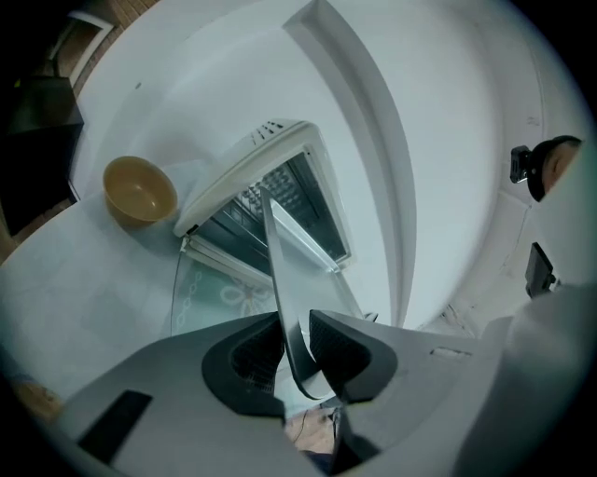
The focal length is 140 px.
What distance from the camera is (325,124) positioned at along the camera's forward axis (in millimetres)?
487

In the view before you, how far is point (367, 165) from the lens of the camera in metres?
0.611

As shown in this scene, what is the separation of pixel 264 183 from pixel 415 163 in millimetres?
659

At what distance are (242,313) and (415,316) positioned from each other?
2798 millimetres

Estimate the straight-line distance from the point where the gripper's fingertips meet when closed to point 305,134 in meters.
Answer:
0.171

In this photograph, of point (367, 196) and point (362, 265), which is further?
point (362, 265)

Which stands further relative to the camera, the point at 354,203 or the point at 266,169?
the point at 354,203

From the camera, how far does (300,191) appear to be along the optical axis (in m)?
0.459

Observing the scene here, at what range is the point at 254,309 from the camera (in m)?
0.293

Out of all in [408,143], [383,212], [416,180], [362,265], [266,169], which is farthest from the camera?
[362,265]

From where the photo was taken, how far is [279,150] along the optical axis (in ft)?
0.470

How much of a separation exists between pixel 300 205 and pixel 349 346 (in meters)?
0.473

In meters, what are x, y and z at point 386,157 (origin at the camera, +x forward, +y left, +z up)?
(0.601, -0.452, 0.421)

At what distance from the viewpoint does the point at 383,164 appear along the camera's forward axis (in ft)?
2.030

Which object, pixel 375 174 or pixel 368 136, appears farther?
pixel 375 174

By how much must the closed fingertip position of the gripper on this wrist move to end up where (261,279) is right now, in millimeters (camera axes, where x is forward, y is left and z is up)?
(226, 101, -48)

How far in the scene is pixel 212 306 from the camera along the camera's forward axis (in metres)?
0.206

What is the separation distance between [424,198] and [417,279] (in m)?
0.848

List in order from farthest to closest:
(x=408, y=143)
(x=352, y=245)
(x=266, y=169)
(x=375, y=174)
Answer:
(x=375, y=174) > (x=408, y=143) > (x=352, y=245) > (x=266, y=169)

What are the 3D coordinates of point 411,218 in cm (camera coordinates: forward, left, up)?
(69.1, -65.7, 12.1)

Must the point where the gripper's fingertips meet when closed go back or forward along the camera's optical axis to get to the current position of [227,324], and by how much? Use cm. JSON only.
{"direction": "back", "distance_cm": 3.5}

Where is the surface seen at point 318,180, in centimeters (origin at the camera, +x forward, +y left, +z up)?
(19.1, -2.8, 8.4)

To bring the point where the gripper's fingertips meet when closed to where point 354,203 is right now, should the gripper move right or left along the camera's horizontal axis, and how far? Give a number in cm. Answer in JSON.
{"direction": "right", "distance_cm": 28.8}

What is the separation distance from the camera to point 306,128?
0.130 meters

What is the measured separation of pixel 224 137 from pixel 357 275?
3.832 ft

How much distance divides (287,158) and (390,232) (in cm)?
96.2

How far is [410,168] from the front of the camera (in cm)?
50.3
